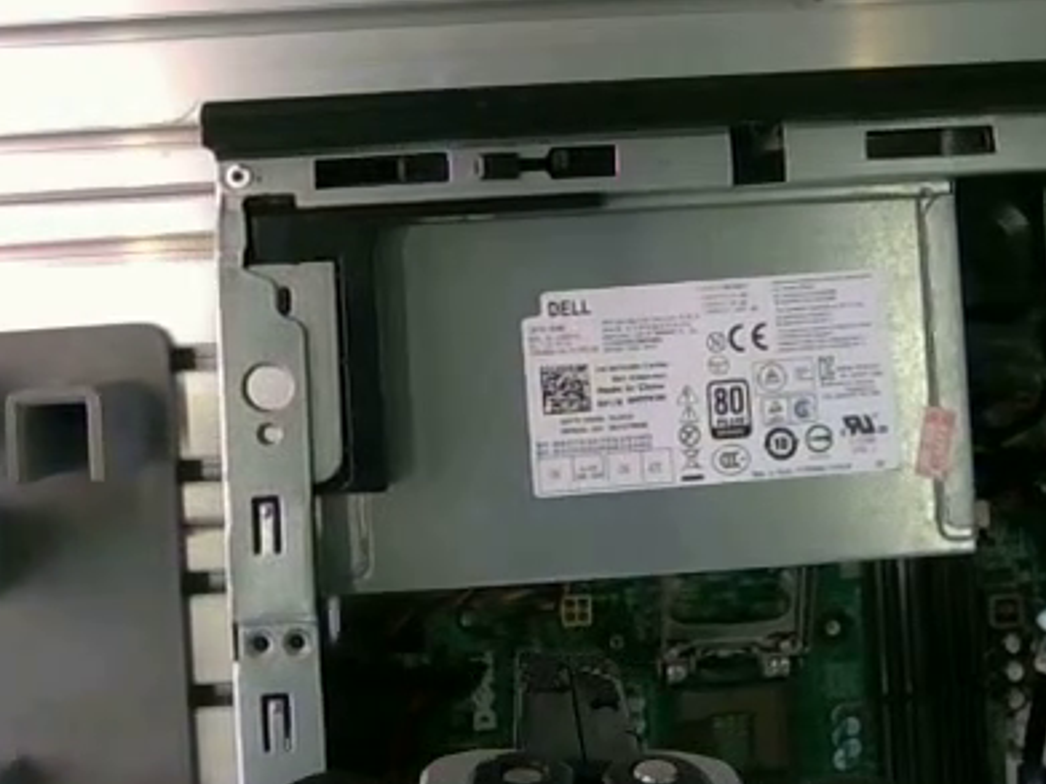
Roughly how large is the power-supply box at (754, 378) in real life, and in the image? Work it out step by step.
True size ≈ 12.1 cm
Opposite edges: (385, 403), (962, 365)
Apparent size = √((962 - 385)² + (403 - 365)²) = 578 px
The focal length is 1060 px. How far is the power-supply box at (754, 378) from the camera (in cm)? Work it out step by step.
Depth = focal length × true size / apparent size = 1060 × 12.1 / 578 = 22.2 cm
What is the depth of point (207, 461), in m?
0.377
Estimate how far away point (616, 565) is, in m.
0.220
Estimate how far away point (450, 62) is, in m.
0.381
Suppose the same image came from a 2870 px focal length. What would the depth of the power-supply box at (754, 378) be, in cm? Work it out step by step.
Depth = focal length × true size / apparent size = 2870 × 12.1 / 578 = 60.1 cm
